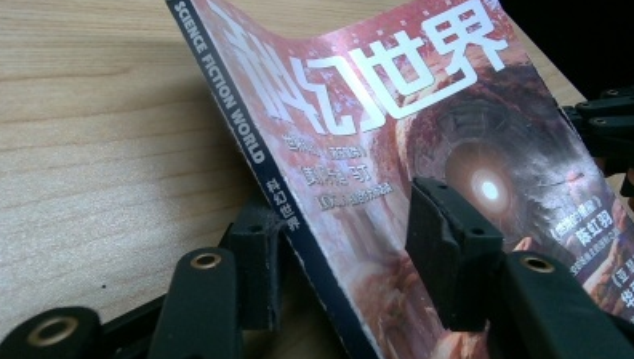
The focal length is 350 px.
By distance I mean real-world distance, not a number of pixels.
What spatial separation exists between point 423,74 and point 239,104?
0.345ft

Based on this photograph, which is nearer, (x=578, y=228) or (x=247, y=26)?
(x=247, y=26)

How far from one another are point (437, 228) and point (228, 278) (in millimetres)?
48

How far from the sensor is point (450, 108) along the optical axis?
0.165 metres

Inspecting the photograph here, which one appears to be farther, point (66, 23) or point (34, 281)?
point (66, 23)

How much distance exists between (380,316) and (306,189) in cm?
4.0

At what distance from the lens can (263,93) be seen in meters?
0.110

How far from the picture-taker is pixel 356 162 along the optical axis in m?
0.122

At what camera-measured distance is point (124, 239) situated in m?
0.087

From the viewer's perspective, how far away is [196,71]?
13.0cm

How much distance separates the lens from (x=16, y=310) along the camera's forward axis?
0.071m

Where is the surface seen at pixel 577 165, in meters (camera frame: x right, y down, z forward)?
(0.128, -0.007, 0.170)

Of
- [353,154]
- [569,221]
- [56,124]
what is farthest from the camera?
[569,221]

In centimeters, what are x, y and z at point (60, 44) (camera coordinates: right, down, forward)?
(-8.1, -4.2, 10.8)

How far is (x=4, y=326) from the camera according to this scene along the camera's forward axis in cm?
6.8

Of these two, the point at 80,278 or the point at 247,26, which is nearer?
the point at 80,278

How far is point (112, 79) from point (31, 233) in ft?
0.180

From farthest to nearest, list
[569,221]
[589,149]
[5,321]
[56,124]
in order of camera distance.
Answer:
1. [589,149]
2. [569,221]
3. [56,124]
4. [5,321]

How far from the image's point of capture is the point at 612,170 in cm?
20.2

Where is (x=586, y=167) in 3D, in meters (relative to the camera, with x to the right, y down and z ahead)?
(0.134, -0.006, 0.172)

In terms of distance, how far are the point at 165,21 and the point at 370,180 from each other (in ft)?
0.331

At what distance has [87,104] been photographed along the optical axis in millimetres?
102

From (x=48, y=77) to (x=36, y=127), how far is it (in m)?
0.018
